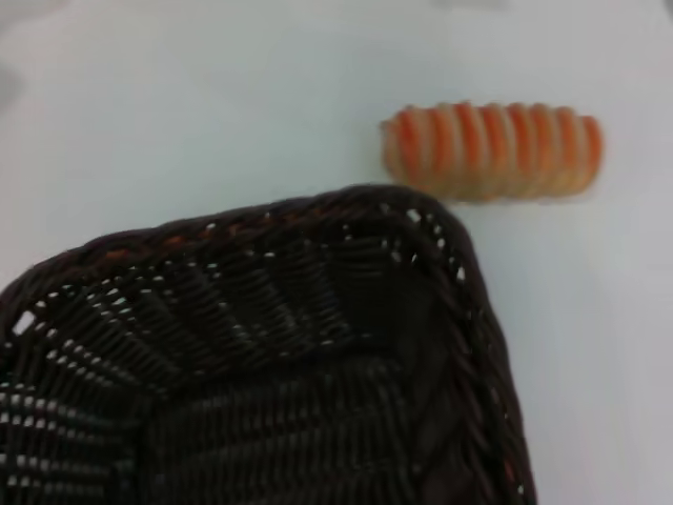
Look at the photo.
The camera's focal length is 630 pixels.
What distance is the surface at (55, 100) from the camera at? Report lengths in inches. About 15.4 in.
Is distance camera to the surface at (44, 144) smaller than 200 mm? Nope
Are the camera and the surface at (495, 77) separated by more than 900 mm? Nope
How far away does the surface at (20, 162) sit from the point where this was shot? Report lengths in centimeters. I'd say 37.0 cm.
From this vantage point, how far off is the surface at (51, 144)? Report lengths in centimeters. That's 37.9 cm.
